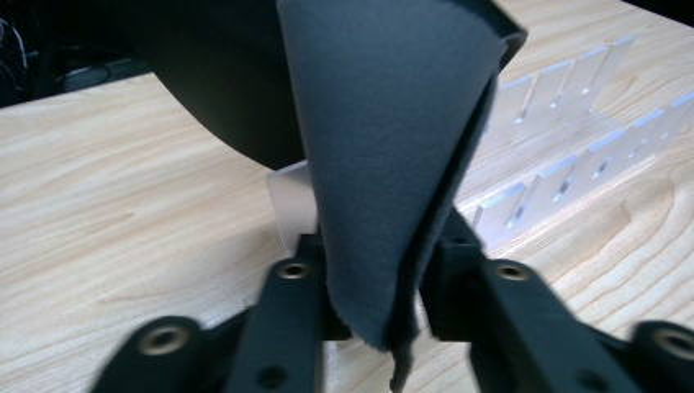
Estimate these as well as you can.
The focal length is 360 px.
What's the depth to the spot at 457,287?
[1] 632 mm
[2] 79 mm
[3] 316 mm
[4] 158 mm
2
